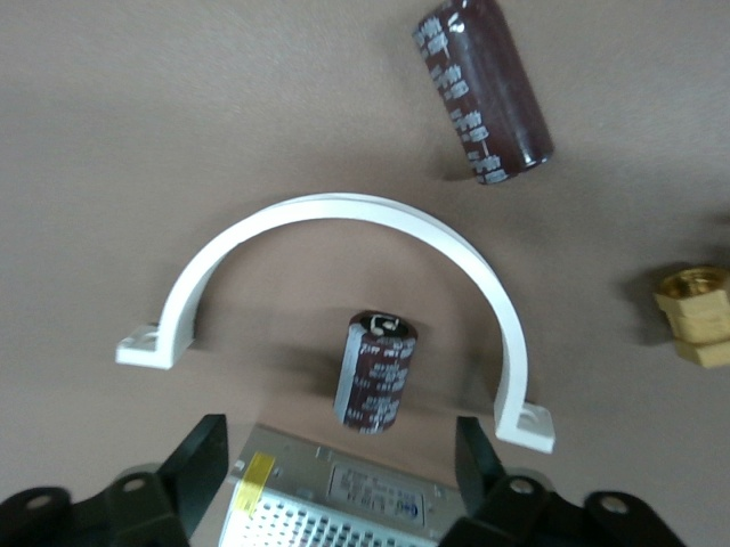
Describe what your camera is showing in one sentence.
Two dark brown cylindrical capacitors, a white arched bracket, a brass-coloured fitting and a perforated metal box with a yellow sticker lie on a plain greyish-brown surface, with black gripper fingers at the bottom of the view.

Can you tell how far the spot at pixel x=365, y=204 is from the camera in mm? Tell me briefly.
Estimated at 166 mm.

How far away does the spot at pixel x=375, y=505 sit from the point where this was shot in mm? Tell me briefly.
207 mm or so.

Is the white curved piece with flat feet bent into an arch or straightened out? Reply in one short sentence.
It is bent into an arch.

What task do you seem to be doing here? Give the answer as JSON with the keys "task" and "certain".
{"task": "possibly picking up or sorting loose hardware and electronic parts on a flat surface; nothing is clearly being gripped yet", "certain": false}

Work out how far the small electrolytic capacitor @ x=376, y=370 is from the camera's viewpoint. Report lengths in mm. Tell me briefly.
About 183 mm.

